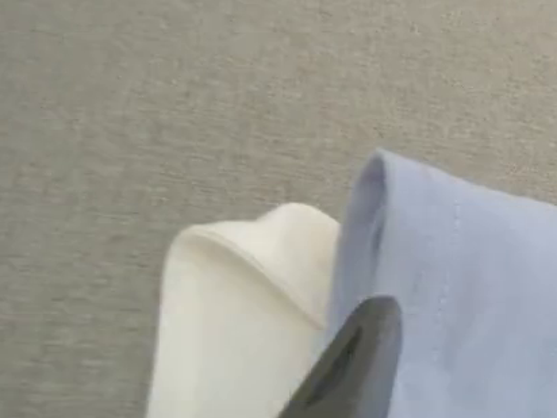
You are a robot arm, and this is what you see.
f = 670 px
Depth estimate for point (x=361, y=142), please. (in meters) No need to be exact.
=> 0.22 m.
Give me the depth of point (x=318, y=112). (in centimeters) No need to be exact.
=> 22 cm.
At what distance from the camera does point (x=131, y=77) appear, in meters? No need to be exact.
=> 0.22 m.
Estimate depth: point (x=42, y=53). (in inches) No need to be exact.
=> 9 in.
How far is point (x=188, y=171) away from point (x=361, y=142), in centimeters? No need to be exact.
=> 5 cm.
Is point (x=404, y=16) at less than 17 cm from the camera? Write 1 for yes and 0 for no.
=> 0
